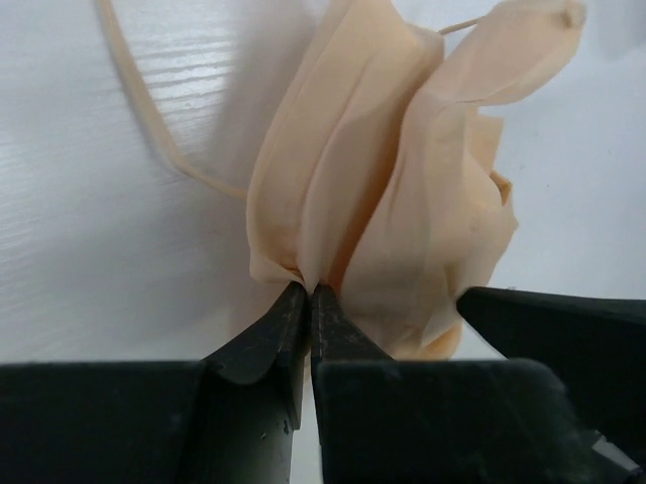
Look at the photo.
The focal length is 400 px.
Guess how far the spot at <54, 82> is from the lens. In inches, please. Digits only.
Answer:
4.7
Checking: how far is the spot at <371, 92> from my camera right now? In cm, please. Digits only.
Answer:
12.2
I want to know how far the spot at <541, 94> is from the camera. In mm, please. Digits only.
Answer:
257
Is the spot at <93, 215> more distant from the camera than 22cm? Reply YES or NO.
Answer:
NO
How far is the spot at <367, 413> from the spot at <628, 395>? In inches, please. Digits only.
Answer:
4.6
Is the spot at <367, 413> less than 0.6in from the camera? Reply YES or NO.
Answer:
NO
